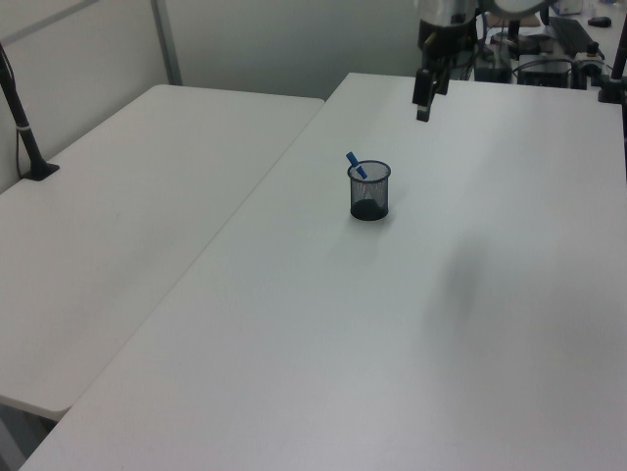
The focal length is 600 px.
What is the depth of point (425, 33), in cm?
93.4
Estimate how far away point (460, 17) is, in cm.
89.1
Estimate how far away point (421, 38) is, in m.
0.95
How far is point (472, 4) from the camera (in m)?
0.89
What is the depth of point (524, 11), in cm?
78.0
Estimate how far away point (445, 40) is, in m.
0.93
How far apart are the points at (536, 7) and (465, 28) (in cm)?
16.2
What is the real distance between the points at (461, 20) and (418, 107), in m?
0.16
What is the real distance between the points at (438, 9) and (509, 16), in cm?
12.6
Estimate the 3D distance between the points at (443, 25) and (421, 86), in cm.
9.9
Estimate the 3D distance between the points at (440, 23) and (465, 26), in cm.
5.2
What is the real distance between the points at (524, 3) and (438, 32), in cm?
18.4
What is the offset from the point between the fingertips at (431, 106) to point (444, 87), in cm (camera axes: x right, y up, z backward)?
2.5, 3.6, -1.3
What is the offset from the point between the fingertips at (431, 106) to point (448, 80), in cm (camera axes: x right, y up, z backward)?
3.0, 4.5, -0.1
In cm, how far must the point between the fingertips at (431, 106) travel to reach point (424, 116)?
5.7
